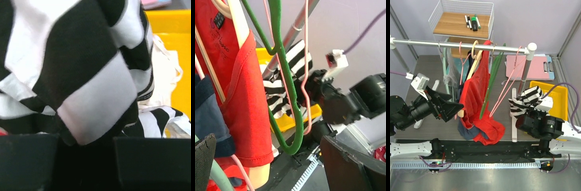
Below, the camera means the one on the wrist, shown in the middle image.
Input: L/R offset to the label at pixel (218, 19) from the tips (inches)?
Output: 2.2 to the left
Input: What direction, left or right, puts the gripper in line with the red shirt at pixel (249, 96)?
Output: left
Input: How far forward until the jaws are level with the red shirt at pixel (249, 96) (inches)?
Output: 1.6
